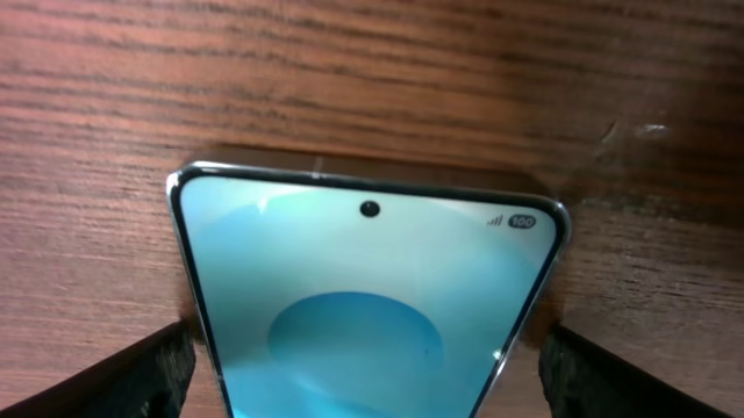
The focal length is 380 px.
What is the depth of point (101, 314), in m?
0.095
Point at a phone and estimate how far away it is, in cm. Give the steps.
Position in the image: (367, 266)
Opposite edges: (191, 283), (544, 283)
Size in pixels = 544 − 191 = 353 px
Real size ≈ 7.2 cm
Distance from the camera = focal length × real size ÷ size in pixels = 380 × 7.2 ÷ 353 = 7.8 cm
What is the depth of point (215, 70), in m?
0.060
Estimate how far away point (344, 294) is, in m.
0.078
